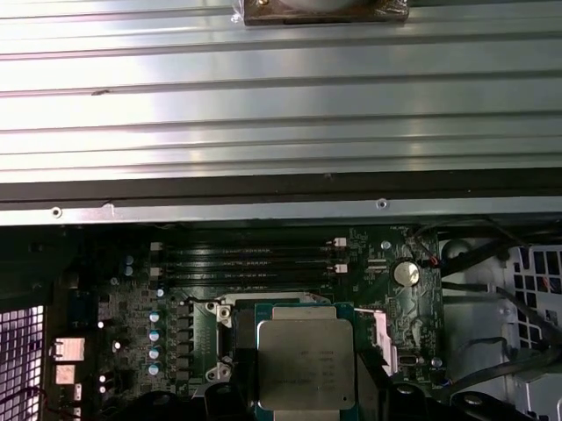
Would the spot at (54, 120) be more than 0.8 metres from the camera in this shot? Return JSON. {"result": false}
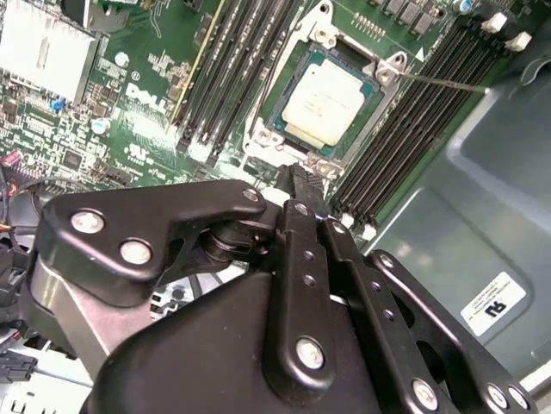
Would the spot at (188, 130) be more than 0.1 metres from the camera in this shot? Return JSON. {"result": true}
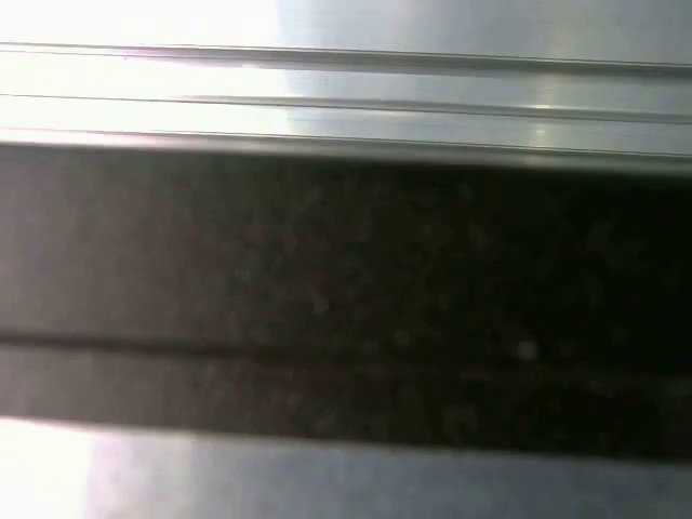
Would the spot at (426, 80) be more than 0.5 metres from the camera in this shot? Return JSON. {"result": false}
